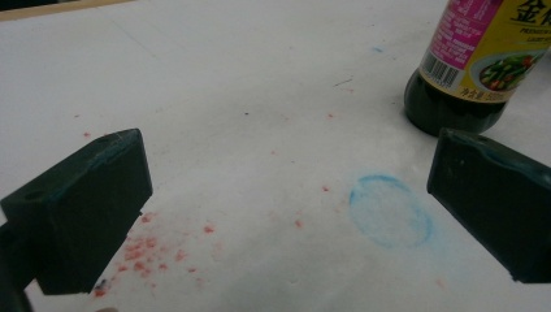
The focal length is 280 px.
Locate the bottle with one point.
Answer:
[468,64]

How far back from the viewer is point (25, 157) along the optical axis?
0.527 ft

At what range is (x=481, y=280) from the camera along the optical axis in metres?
0.138

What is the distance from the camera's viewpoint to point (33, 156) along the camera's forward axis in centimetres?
16.2

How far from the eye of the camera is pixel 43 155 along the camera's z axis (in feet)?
0.536

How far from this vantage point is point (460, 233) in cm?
15.5

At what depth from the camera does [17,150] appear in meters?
0.164

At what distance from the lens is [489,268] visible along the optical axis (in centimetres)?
14.3

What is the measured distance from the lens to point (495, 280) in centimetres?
13.9

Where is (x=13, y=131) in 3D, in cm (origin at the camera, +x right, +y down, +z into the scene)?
(-16.2, -1.5, 17.3)
